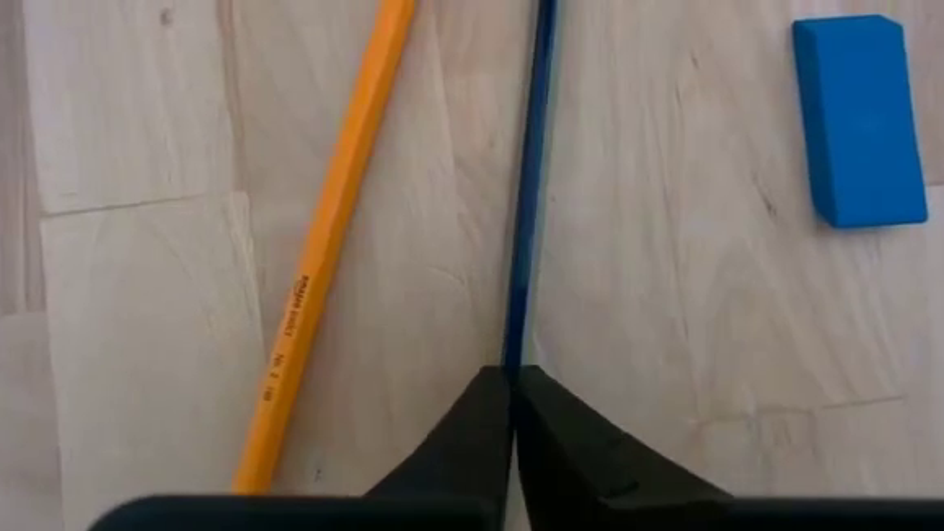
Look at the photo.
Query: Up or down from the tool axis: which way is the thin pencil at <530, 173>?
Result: up
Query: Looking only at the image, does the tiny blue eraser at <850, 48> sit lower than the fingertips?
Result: no
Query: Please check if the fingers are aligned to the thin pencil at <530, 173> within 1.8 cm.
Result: no
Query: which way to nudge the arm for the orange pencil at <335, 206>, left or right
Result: left
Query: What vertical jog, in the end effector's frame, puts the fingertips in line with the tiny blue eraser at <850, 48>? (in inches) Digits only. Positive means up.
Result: 2.6
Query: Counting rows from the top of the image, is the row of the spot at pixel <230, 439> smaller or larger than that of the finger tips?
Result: larger
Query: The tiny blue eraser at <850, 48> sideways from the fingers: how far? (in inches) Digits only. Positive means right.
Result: 3.1
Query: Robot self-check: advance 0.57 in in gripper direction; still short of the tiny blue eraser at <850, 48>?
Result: yes
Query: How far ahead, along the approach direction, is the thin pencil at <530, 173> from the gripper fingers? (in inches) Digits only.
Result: 1.0
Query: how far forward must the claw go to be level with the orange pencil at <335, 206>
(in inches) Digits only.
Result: 0.7
